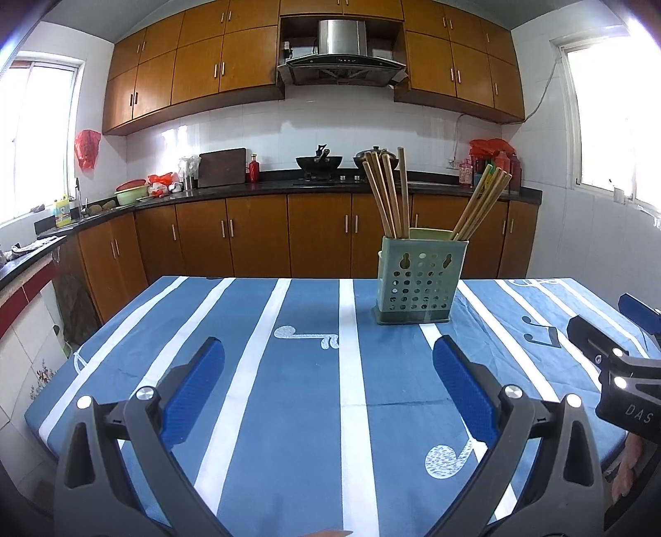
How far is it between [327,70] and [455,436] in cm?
195.9

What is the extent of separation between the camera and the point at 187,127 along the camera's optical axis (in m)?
1.72

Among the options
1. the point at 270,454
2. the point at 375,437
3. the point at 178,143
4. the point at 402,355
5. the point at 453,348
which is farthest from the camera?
the point at 178,143

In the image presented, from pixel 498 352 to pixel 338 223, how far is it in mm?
1300

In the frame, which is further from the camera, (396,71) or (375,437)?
(396,71)

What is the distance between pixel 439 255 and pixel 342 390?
0.23 metres

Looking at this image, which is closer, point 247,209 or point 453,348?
point 453,348

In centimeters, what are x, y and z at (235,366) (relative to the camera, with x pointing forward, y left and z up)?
(30.5, 12.6, -12.9)

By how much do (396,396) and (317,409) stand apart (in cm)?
9.2

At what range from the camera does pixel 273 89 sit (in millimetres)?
1438

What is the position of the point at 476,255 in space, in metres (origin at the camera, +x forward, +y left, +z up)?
(1.640, -1.076, 0.104)

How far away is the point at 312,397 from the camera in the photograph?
265 millimetres

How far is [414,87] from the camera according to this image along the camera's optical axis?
1375 mm

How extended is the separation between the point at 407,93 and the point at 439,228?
104.7 cm

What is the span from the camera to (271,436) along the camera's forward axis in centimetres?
21.1

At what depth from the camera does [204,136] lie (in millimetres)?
1767

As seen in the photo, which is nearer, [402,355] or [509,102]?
[402,355]

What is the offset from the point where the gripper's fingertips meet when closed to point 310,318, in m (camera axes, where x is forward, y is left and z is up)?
(0.291, 0.033, -0.047)

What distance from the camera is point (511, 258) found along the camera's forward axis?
1.66m

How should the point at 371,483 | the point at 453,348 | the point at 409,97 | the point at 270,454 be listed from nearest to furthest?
the point at 453,348 → the point at 371,483 → the point at 270,454 → the point at 409,97

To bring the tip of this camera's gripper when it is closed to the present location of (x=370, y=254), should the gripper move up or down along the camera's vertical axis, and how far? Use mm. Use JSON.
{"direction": "up", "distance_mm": 134}

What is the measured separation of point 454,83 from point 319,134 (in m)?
1.17

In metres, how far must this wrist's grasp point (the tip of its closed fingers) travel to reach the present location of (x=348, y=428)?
0.16

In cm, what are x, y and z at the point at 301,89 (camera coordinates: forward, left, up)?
(167.2, 23.2, 145.9)

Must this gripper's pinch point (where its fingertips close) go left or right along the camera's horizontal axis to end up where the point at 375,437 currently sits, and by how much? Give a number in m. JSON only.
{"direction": "right", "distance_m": 0.046}

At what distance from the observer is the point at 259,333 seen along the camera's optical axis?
14.90 inches

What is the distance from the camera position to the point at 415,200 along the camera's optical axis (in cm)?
149.0
